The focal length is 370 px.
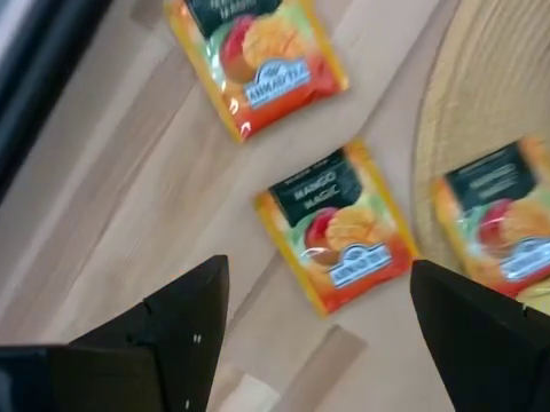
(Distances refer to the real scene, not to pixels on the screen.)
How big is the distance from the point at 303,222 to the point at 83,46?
0.138 meters

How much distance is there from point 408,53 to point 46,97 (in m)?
0.178

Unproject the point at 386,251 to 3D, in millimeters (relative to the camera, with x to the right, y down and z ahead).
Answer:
(58, 24, 191)

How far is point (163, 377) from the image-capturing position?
2.52 inches

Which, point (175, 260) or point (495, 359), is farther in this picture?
point (175, 260)

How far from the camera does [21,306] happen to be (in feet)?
0.680

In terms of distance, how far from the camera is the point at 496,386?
0.222 ft

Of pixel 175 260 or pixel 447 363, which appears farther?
pixel 175 260

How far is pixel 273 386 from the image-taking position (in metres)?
0.210

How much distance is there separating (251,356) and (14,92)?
176mm

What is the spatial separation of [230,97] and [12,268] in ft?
0.490

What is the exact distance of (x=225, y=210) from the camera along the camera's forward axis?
196 millimetres

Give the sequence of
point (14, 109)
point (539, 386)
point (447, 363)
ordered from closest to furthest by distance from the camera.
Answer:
point (539, 386), point (447, 363), point (14, 109)

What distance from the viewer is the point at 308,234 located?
194 millimetres

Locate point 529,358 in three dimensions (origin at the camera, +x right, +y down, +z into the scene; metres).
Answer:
(0.043, 0.026, 0.059)

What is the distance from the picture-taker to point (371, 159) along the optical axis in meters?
0.190

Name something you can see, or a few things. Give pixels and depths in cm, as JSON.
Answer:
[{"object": "orange sachets", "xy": [336, 223], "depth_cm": 19.2}]

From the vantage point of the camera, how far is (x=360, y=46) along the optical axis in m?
0.182
